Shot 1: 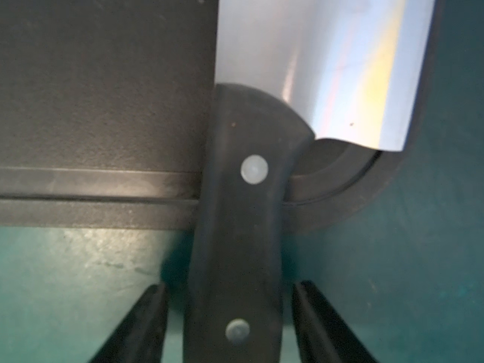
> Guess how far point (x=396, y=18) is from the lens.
7.8 cm
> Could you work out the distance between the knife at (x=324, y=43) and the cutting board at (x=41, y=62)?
9.1 cm
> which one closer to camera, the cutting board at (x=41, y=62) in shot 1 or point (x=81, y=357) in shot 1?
The cutting board at (x=41, y=62) in shot 1
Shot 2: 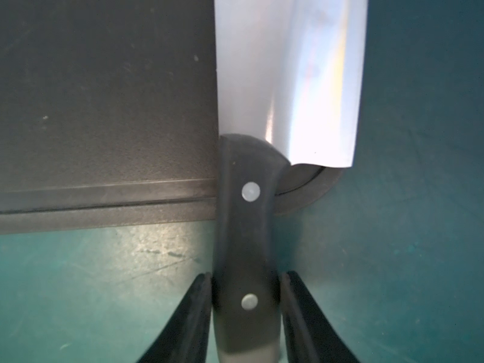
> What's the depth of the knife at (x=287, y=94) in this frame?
8.6 cm
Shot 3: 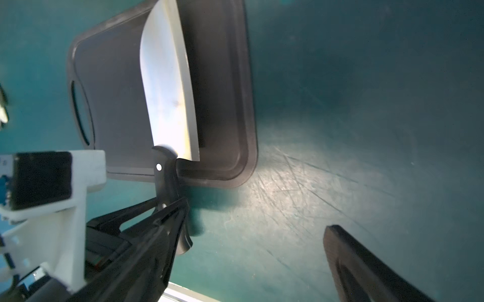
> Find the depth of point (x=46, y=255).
10.8 cm
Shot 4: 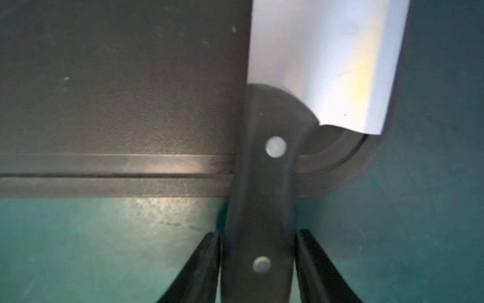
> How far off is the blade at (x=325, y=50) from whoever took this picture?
7.3 cm
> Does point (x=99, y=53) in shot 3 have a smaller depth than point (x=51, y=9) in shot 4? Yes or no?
No
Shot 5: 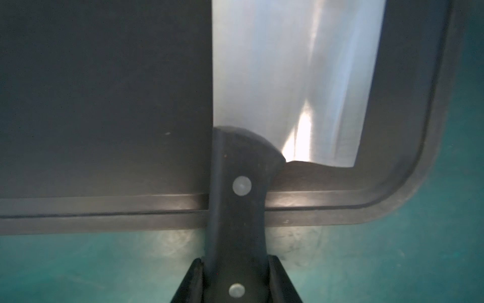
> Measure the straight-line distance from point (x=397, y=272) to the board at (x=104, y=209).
19.0 cm
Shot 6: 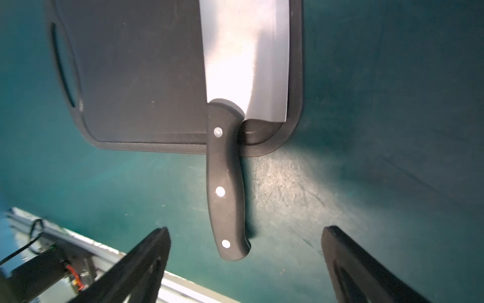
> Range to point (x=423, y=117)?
10.2 cm
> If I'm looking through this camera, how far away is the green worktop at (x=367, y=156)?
11.7 cm
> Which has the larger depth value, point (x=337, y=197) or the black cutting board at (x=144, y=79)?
The black cutting board at (x=144, y=79)
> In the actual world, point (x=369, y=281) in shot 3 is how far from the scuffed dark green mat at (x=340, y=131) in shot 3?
11.0 cm
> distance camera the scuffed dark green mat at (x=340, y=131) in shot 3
14.6 cm
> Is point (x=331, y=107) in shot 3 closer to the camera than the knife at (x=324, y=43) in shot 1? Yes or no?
No
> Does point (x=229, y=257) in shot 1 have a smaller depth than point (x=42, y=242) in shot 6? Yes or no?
Yes
